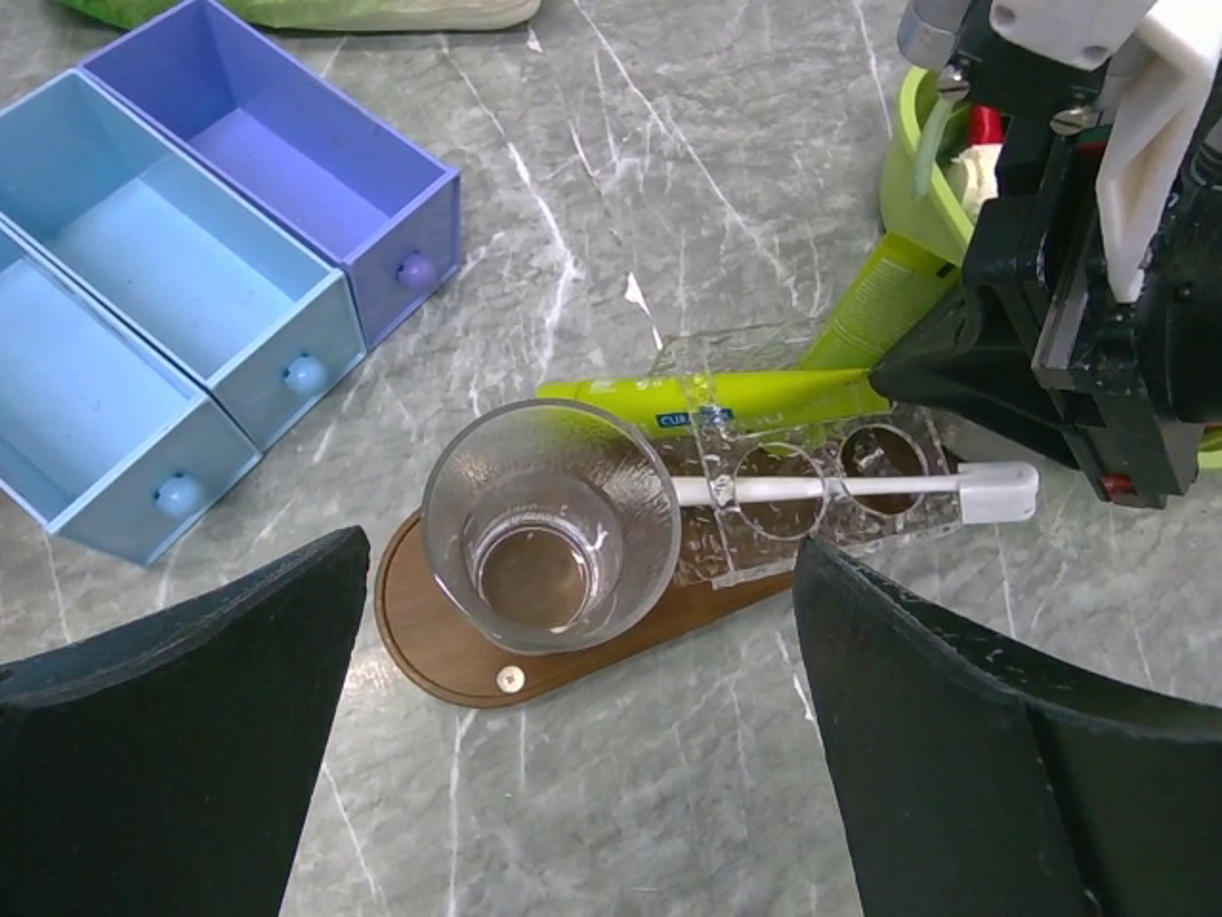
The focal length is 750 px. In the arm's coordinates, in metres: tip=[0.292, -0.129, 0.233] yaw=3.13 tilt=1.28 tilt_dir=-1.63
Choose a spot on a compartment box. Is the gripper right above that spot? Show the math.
Compartment box: at (231, 297)
Spot straight below the gripper: (523, 672)
Offset right in the image ≈ -0.162 m
Offset up in the image ≈ 0.185 m
Image right, in the arm's axes = (cos(yaw), sin(yaw)) = (cos(3.13), sin(3.13)) = (-1.000, 0.012)
Image up, in the arm's axes = (-sin(yaw), cos(yaw)) = (-0.012, -1.000)
Move = offset right × image right + offset up × image up = -0.162 × (-1.000, 0.012) + 0.185 × (-0.012, -1.000) = (0.160, -0.187) m
Goal = tip + move = (0.292, -0.129) + (0.160, -0.187) = (0.452, -0.316) m
Distance to move = √(0.160² + (-0.187)²) = 0.246 m
Lined up (within 0.02 m)? 0.246 ≥ 0.02, so no
